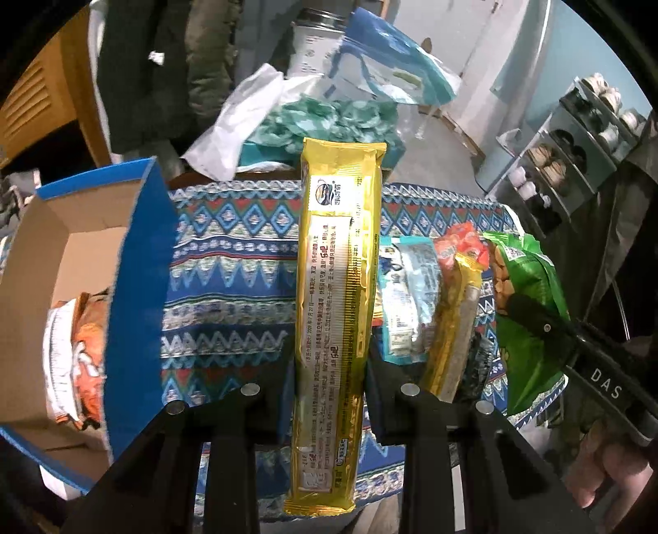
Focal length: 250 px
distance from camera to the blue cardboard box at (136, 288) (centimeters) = 17.0
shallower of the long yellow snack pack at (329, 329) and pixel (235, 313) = long yellow snack pack at (329, 329)
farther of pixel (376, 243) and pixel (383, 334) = pixel (383, 334)
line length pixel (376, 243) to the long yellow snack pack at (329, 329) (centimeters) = 4.1
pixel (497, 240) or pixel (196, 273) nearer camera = pixel (497, 240)
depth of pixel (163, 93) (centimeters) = 32.3
